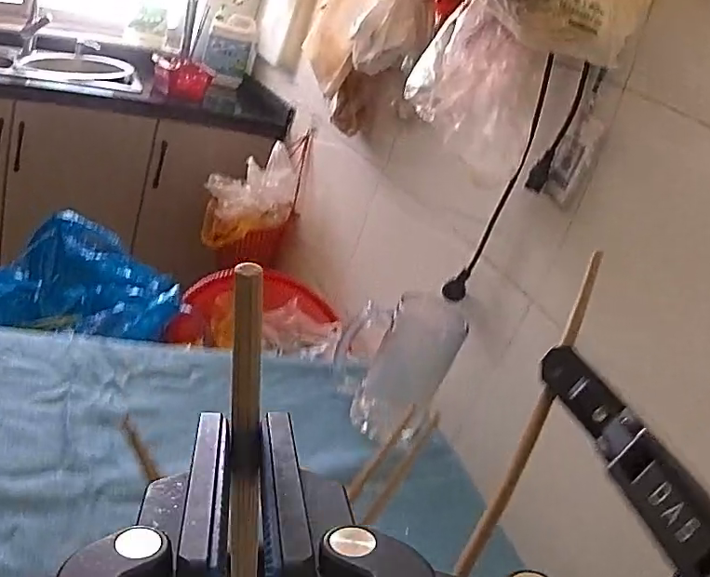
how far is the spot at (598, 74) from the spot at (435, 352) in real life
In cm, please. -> 41.4 cm
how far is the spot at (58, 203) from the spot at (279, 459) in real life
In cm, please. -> 144.3 cm
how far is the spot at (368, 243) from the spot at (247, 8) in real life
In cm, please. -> 103.3 cm
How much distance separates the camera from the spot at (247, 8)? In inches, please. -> 64.9 in
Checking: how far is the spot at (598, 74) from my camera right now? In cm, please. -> 65.2 cm
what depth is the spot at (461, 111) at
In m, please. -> 0.750 m
